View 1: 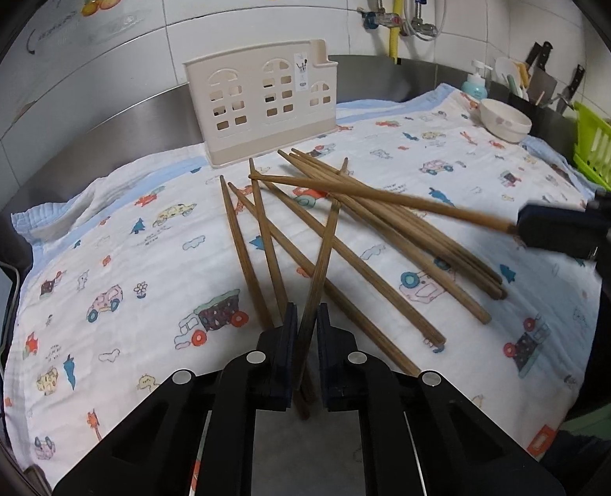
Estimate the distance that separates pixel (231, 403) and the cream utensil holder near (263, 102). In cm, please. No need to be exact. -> 29 cm
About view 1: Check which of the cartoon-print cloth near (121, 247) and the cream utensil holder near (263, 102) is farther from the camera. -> the cream utensil holder
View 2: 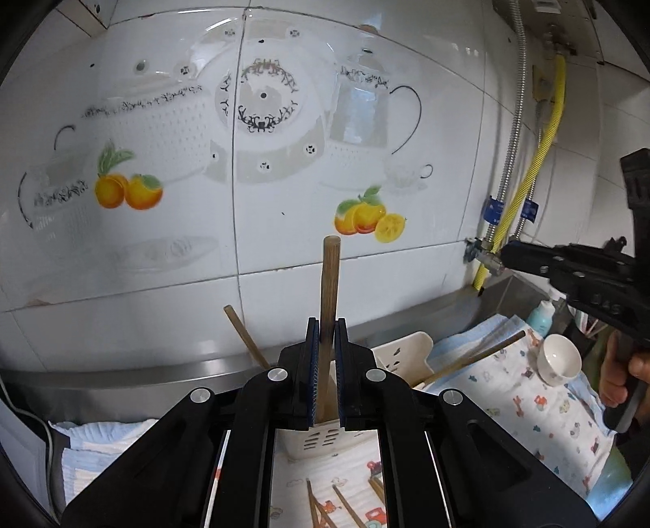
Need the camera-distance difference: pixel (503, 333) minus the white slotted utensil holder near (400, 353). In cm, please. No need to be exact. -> 15 cm
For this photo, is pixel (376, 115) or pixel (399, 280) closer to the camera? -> pixel (376, 115)
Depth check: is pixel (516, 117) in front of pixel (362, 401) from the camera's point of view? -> nope
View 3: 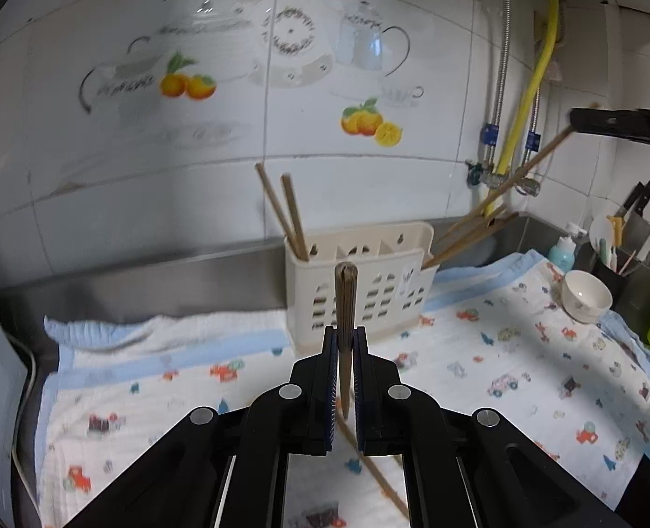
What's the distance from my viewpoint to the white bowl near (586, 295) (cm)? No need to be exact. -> 43 cm
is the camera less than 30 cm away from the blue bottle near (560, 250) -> nope
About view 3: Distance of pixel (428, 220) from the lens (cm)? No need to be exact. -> 49 cm
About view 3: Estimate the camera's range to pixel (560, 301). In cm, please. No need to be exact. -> 45 cm
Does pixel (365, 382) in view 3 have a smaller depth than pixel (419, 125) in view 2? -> yep
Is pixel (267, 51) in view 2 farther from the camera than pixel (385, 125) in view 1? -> nope
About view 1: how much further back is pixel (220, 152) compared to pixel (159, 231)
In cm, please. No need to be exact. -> 6 cm
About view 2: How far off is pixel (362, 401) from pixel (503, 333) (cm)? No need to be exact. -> 55 cm
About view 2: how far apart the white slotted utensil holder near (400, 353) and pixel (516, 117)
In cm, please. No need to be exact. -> 38 cm
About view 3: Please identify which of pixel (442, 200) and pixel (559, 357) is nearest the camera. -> pixel (559, 357)
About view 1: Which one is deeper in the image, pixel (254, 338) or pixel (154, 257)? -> pixel (154, 257)
